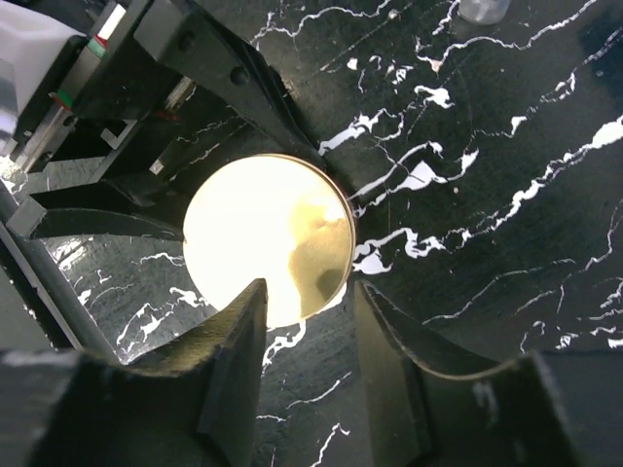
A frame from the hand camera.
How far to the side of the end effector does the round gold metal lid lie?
Left: 1.9 centimetres.
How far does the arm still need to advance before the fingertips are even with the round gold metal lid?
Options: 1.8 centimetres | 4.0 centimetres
4.0 centimetres
